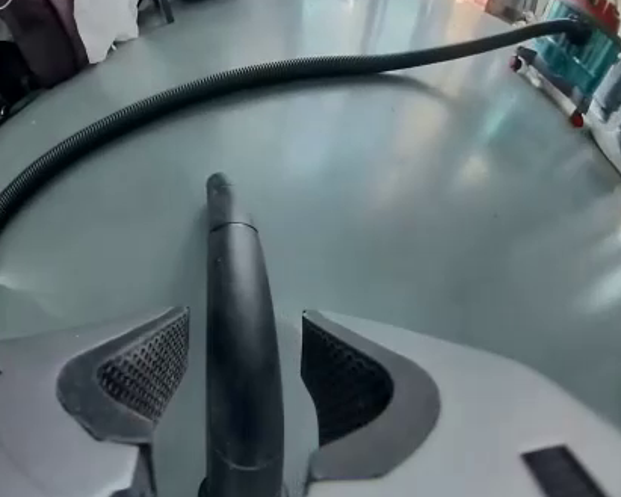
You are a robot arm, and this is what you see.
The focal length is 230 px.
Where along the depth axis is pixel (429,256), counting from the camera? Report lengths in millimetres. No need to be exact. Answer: 318 mm
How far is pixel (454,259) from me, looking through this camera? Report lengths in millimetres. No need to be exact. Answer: 324 mm
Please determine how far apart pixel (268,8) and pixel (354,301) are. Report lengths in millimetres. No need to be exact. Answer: 1001 mm
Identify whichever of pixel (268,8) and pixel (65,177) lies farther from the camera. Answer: Pixel (268,8)
